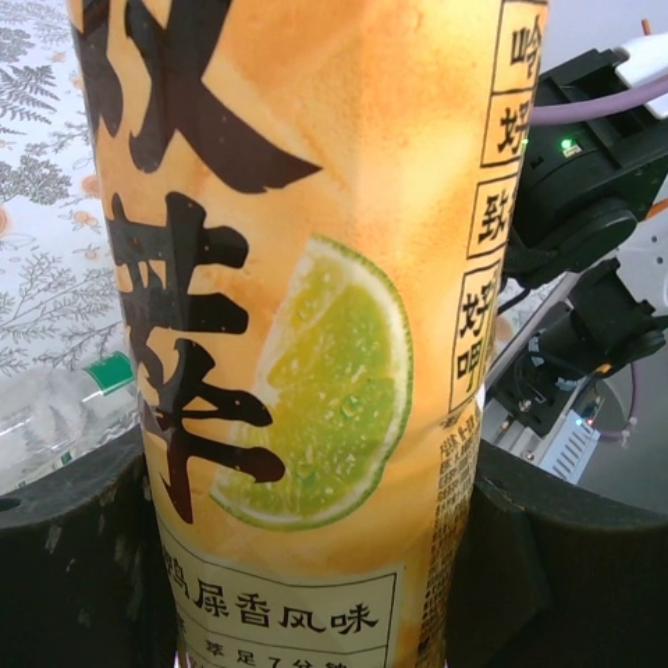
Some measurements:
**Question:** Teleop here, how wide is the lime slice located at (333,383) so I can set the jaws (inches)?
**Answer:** 0.8 inches.

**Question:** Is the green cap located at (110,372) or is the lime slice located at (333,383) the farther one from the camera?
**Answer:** The green cap.

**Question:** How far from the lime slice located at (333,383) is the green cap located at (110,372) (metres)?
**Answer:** 0.310 metres.

